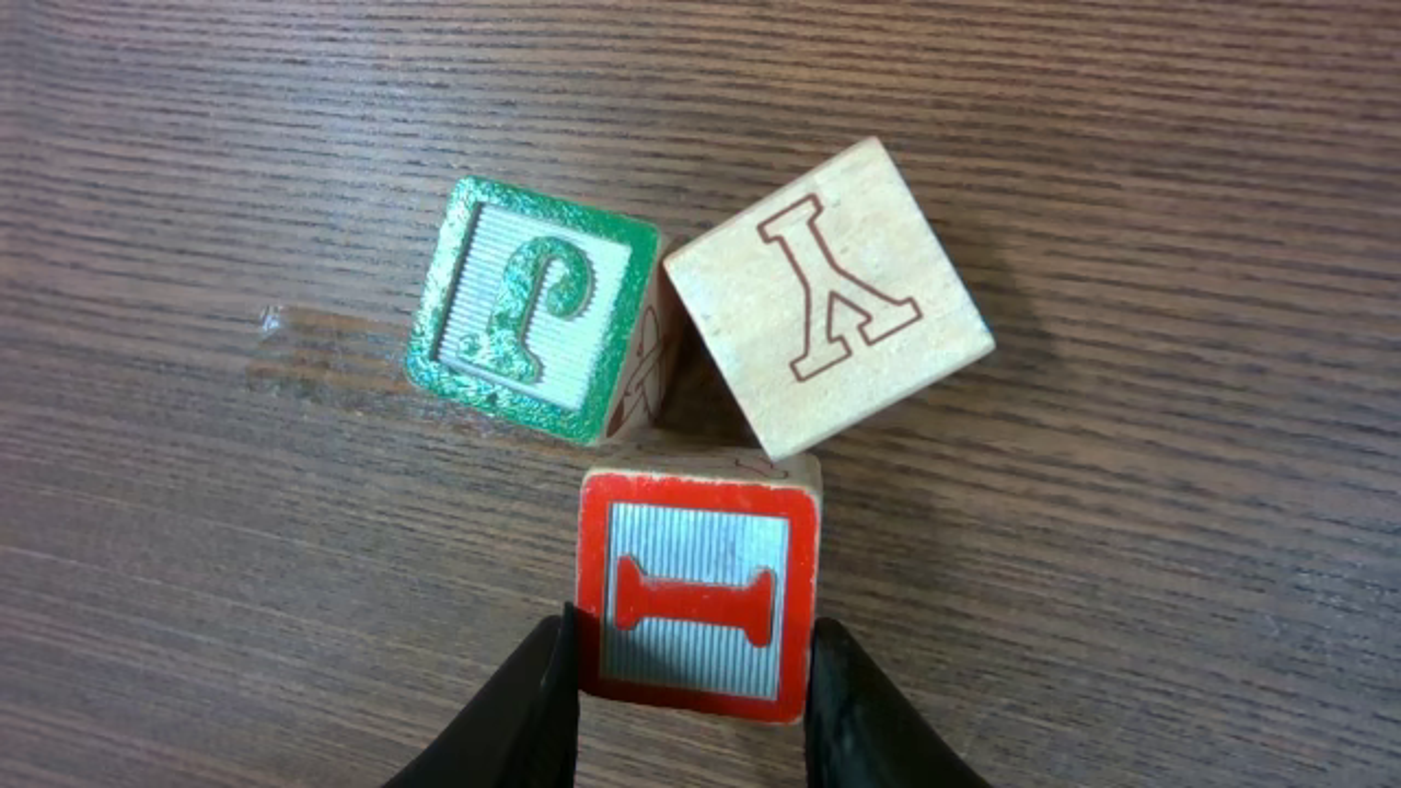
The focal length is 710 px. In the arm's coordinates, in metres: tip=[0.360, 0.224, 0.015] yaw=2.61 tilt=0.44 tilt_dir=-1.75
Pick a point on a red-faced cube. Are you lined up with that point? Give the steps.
Red-faced cube: pixel (697, 517)
Going straight down, the gripper lands at: (692, 652)
Gap right in the image ≈ 0.002 m
Gap up in the image ≈ 0.019 m
Image right, in the arm's axes = (cos(yaw), sin(yaw)) = (cos(2.61), sin(2.61)) = (-0.862, 0.507)
Image up, in the arm's axes = (-sin(yaw), cos(yaw)) = (-0.507, -0.862)
Move = gap right * image right + gap up * image up = 0.002 * (-0.862, 0.507) + 0.019 * (-0.507, -0.862) = (-0.011, -0.015) m
Target = tip + move = (0.360, 0.224) + (-0.011, -0.015) = (0.349, 0.209) m
Distance to move = sqrt((-0.011)^2 + (-0.015)^2) = 0.019 m
Lined up (within 0.02 m)? 0.019 < 0.02, so yes
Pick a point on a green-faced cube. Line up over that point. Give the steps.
Green-faced cube: pixel (548, 325)
Going straight down, the gripper lands at: (692, 652)
Gap right in the image ≈ -0.018 m
Gap up in the image ≈ 0.043 m
Image right, in the arm's axes = (cos(yaw), sin(yaw)) = (cos(2.61), sin(2.61)) = (-0.862, 0.507)
Image up, in the arm's axes = (-sin(yaw), cos(yaw)) = (-0.507, -0.862)
Move = gap right * image right + gap up * image up = -0.018 * (-0.862, 0.507) + 0.043 * (-0.507, -0.862) = (-0.006, -0.046) m
Target = tip + move = (0.360, 0.224) + (-0.006, -0.046) = (0.354, 0.178) m
Distance to move = sqrt((-0.006)^2 + (-0.046)^2) = 0.046 m
Lined up before the move (within 0.02 m)? 0.046 >= 0.02, so no
